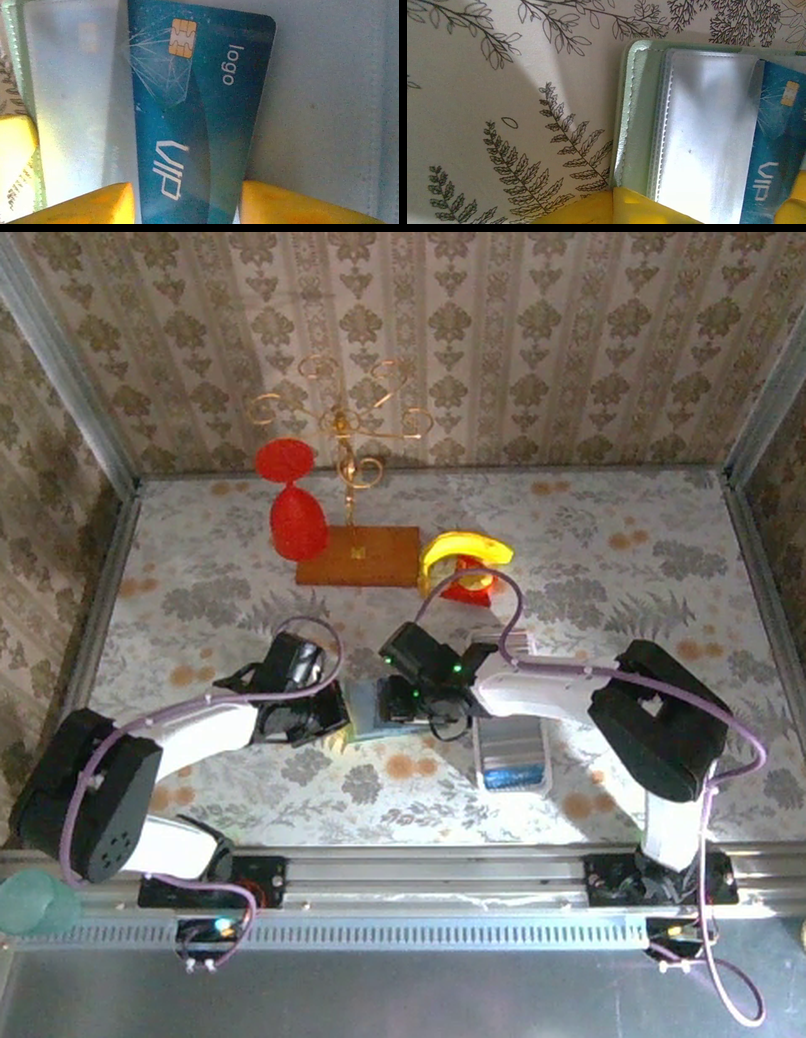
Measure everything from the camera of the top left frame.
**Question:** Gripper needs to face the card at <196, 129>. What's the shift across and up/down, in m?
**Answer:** 0.003 m right and 0.018 m up

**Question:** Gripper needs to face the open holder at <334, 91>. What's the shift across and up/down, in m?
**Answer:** 0.043 m right and 0.033 m up

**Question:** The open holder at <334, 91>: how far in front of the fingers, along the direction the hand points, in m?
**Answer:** About 0.007 m

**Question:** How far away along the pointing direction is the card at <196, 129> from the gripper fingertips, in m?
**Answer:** About 0.011 m

